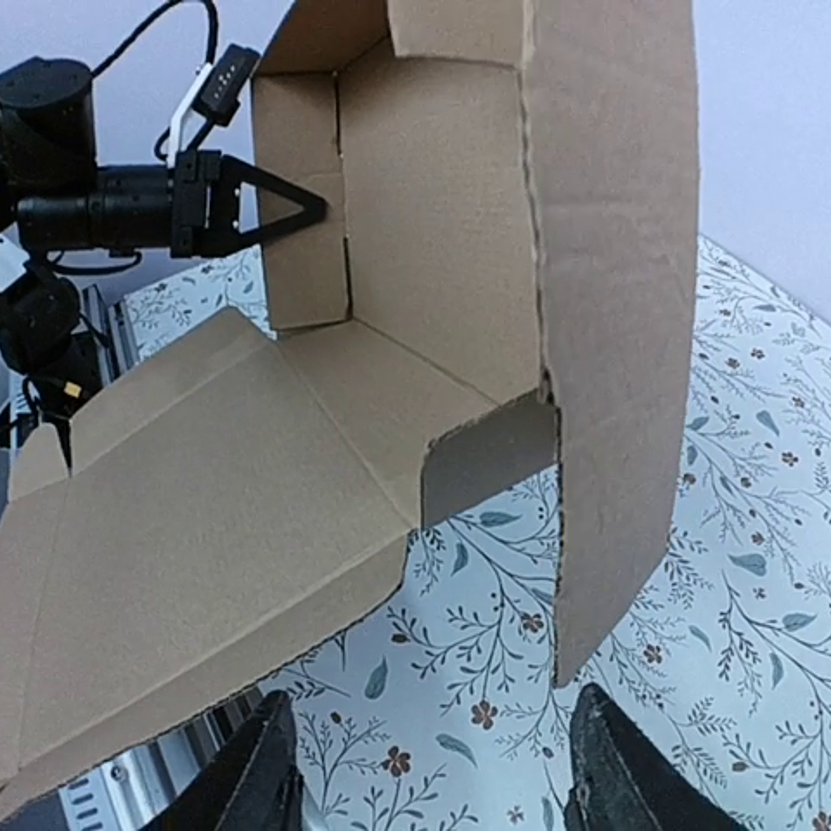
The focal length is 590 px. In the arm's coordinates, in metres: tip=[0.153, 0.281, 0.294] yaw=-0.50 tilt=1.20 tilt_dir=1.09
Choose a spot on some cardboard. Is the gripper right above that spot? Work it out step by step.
Cardboard: pixel (482, 315)
Where the gripper would land: (452, 826)
Gap right in the image ≈ 0.024 m
Gap up in the image ≈ 0.186 m
Image right, in the arm's axes = (cos(yaw), sin(yaw)) = (cos(-0.50), sin(-0.50)) = (0.878, -0.479)
Image up, in the arm's axes = (-sin(yaw), cos(yaw)) = (0.479, 0.878)
Move = gap right * image right + gap up * image up = 0.024 * (0.878, -0.479) + 0.186 * (0.479, 0.878) = (0.110, 0.152) m
Target = tip + move = (0.153, 0.281) + (0.110, 0.152) = (0.263, 0.433) m
Distance to move = sqrt(0.110^2 + 0.152^2) = 0.188 m
Lined up (within 0.02 m)? 0.188 >= 0.02, so no
